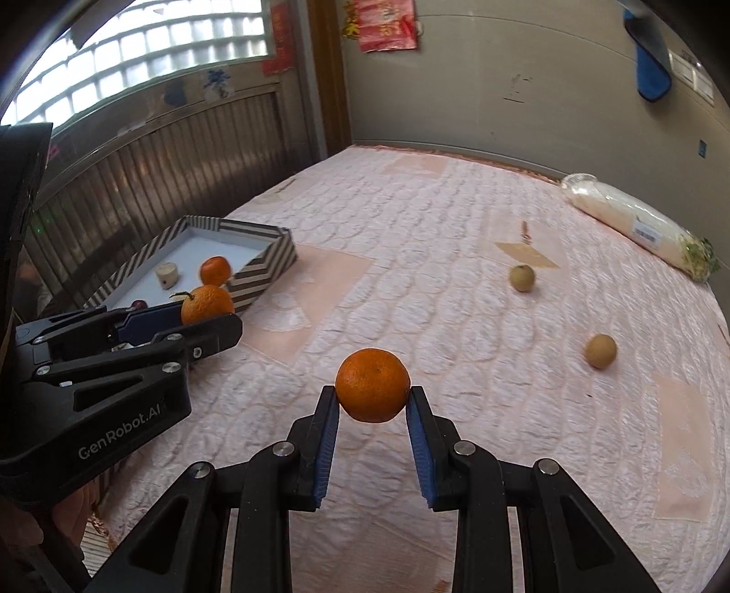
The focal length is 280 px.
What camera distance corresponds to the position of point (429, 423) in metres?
0.091

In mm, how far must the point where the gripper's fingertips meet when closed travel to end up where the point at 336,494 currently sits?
59

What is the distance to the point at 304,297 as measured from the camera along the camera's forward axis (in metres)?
0.238

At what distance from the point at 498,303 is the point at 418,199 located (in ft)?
0.683

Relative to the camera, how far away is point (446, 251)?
268 mm

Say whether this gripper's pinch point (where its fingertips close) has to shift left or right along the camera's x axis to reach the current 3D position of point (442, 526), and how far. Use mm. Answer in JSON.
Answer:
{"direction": "right", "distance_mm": 39}

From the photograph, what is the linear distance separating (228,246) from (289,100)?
0.514 metres

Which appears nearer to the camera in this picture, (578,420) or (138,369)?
(138,369)

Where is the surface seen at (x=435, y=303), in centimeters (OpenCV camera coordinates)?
(5.6, -1.7, 22.4)

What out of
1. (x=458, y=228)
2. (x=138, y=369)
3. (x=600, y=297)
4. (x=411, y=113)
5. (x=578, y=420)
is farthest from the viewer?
(x=411, y=113)

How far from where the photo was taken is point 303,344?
0.669ft

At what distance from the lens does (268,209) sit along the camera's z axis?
0.379 m

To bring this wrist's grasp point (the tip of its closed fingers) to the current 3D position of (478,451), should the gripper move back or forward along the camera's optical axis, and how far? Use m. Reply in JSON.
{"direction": "back", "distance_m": 0.056}

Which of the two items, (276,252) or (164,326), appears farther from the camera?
(276,252)

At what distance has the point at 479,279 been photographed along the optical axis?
240mm

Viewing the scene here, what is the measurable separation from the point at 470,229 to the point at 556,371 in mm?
195

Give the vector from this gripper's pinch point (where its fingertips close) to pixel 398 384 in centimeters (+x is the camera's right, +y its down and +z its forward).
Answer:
(1.2, -1.2, -1.7)

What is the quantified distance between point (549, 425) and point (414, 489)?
94 millimetres

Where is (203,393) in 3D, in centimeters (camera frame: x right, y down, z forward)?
(-12.1, 5.2, 17.9)

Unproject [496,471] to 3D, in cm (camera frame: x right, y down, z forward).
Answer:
(3.6, 4.1, 6.4)

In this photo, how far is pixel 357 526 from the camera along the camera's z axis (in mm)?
120

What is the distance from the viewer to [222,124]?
0.416 m

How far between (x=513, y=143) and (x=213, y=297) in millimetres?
741

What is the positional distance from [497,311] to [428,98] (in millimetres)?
667

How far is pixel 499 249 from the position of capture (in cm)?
26.9

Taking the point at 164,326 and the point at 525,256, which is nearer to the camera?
the point at 164,326

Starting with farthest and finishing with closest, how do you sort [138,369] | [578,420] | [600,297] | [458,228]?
1. [458,228]
2. [600,297]
3. [578,420]
4. [138,369]
